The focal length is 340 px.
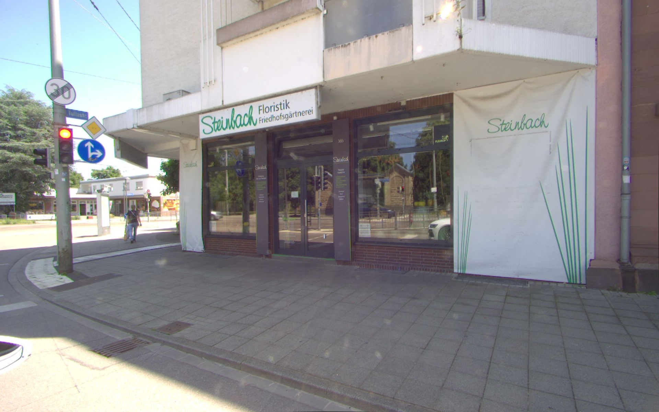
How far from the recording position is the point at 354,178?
292 inches

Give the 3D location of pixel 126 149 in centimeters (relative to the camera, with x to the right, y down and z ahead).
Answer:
(-616, -181, 1018)

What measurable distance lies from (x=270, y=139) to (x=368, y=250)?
3.66 meters

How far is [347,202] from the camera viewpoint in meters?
7.28

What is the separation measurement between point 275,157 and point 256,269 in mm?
2839

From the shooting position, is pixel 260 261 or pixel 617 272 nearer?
pixel 617 272

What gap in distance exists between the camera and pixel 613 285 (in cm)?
496

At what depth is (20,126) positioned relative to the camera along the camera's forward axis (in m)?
48.1

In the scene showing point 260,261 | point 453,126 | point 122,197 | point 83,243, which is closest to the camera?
point 453,126

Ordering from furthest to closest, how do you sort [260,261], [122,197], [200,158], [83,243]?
[122,197] > [83,243] > [200,158] > [260,261]

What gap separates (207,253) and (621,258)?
358 inches

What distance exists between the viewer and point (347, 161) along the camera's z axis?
7256 millimetres

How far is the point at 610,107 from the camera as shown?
5.11m

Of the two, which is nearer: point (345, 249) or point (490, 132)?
point (490, 132)

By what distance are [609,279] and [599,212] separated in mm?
978

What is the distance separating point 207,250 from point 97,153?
3.62 meters

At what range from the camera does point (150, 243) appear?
516 inches

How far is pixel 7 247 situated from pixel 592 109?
19.7 meters

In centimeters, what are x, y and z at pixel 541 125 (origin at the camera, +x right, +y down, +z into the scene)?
(347, -137, 554)

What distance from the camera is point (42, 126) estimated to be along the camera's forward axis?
164 ft

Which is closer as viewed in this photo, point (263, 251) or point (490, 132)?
point (490, 132)

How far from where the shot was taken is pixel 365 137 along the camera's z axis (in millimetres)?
8645

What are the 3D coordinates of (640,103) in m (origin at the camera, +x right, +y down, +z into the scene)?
(4.55, -1.53, 4.93)
